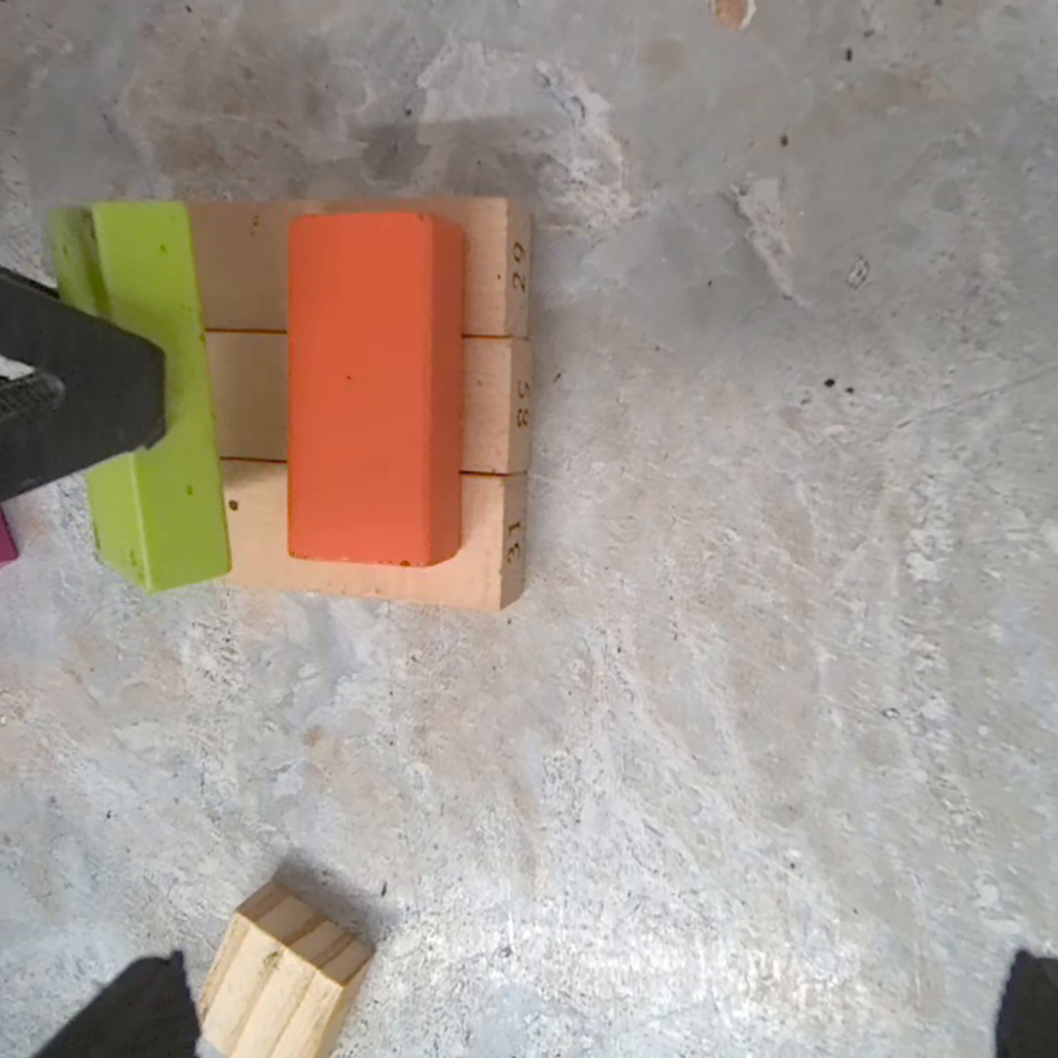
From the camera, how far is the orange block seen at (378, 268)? 17.4 centimeters.
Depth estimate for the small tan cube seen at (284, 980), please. 20.5 centimeters.
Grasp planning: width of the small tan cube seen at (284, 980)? 3.0 centimeters.
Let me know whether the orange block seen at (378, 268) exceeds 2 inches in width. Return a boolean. False
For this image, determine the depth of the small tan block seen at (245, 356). 19.9 centimeters.
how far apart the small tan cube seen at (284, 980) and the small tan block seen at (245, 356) 12.4 centimeters.
